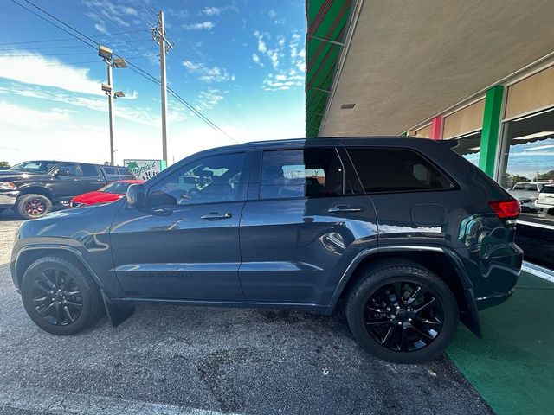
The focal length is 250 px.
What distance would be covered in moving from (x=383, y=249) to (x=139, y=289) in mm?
2195

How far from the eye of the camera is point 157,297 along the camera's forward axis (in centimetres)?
233

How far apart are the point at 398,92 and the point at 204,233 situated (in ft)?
21.2

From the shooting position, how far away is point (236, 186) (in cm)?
225

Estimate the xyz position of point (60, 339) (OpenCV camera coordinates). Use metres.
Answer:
(-2.12, 1.29, 2.43)

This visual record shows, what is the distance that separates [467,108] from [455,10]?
4.98 meters

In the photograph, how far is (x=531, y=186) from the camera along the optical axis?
17.4ft

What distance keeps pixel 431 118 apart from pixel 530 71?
3.72 meters

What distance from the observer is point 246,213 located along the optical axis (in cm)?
211

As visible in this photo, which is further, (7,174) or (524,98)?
(7,174)

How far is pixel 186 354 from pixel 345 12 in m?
4.75

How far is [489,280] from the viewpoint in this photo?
1970mm

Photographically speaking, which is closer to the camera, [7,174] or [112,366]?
[112,366]

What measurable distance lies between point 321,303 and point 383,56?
468cm

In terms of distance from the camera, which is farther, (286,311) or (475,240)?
(286,311)

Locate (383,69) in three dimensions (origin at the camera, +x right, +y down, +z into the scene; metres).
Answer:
(2.19, -2.85, 5.12)

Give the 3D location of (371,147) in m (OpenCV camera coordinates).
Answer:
(0.84, -0.53, 2.19)

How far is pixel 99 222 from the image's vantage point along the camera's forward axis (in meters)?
2.28

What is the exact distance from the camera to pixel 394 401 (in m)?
1.72

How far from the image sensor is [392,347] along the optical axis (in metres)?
2.09

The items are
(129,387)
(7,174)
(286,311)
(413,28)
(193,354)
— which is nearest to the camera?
(129,387)

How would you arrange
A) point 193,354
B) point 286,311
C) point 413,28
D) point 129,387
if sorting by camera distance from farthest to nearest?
point 413,28
point 286,311
point 193,354
point 129,387

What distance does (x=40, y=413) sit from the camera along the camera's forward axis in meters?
1.65
